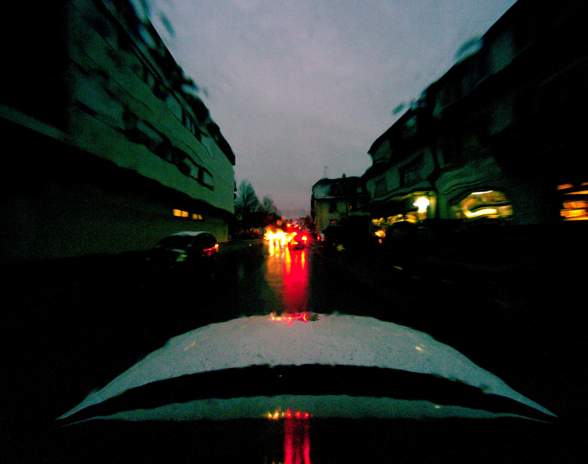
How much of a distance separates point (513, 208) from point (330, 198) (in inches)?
1014

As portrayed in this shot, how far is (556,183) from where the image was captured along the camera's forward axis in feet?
25.4

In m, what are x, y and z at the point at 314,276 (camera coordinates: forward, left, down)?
(7.48, -0.54, 1.54)

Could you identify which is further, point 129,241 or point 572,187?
point 129,241

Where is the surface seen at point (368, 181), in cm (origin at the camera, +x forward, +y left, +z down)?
(2293, -730, -506)

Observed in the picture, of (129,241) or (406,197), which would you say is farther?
(406,197)

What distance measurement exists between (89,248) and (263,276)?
610 cm

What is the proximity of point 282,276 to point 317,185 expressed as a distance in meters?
30.3

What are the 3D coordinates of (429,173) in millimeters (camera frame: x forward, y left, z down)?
(13489, -8081, -3490)

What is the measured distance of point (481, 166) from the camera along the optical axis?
9.97m

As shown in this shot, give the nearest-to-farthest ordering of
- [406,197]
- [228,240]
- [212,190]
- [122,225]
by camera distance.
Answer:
[122,225]
[406,197]
[212,190]
[228,240]

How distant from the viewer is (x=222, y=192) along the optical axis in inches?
834

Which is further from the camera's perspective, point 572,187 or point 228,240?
point 228,240

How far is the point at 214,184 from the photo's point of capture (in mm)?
18814

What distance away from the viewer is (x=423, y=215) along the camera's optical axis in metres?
15.2

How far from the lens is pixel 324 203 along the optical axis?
34.2 m

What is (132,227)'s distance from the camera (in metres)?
9.85

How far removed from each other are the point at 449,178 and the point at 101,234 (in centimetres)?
1624

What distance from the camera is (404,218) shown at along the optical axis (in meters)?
16.6

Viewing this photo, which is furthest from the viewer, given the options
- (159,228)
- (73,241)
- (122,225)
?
(159,228)

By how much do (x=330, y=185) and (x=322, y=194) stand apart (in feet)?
8.58

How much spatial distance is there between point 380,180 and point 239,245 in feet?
62.8

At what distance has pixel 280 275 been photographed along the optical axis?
25.5 ft
